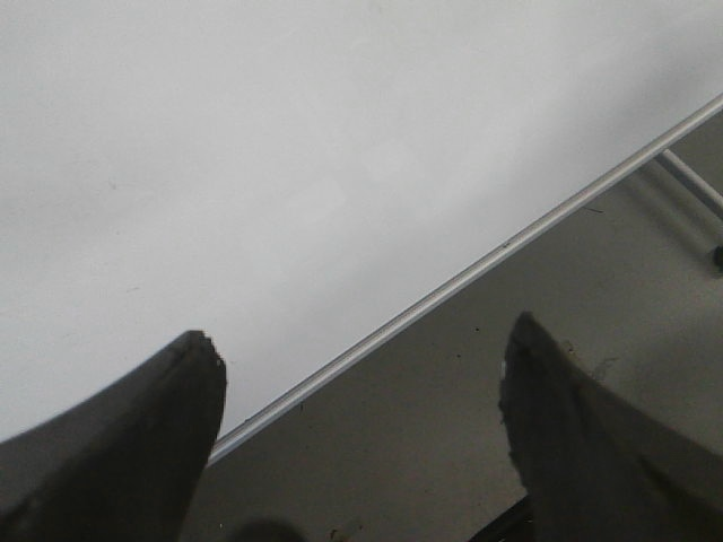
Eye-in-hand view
<question>Can you measure pixel (556, 151) to pixel (381, 229)? Report lengths in inches. No need to be exact. Return JSON.</question>
<answer>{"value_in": 7}</answer>
<question>how far apart pixel (301, 274) and pixel (568, 145)
Report lengths in inches. No need to be exact. Return JSON.</question>
<answer>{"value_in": 10}</answer>
<question>how about pixel (276, 387), is it farther than 10 inches from the camera
Return JSON.</question>
<answer>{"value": true}</answer>
<question>Tell me if pixel (568, 145) is nearer to the camera than 30 inches. Return JSON.</question>
<answer>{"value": true}</answer>
<question>What depth does the camera see pixel (381, 229) at? Report lengths in inches. No need to be exact. Return JSON.</question>
<answer>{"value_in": 17}</answer>
<question>What distance is pixel (301, 274) from the camera at? Report lengths in inches. No need to be exact. Return JSON.</question>
<answer>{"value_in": 16}</answer>
<question>Estimate the camera's range to pixel (556, 151). Report lengths in inches. No need to be exact. Return JSON.</question>
<answer>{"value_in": 18}</answer>
<question>distance camera pixel (469, 120)
Report lengths in inches. No need to be exact. Return JSON.</question>
<answer>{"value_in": 16}</answer>
